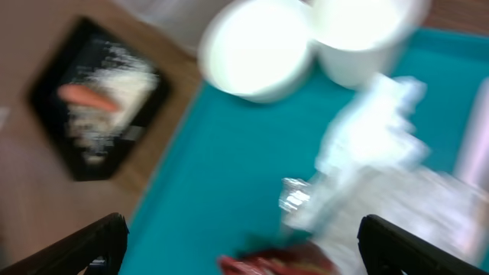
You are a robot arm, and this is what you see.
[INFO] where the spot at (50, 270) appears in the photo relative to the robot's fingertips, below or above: below
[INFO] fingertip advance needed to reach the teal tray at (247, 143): 17 centimeters
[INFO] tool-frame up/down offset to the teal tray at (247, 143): down by 5 centimeters
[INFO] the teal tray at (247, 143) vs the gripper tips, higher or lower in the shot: higher
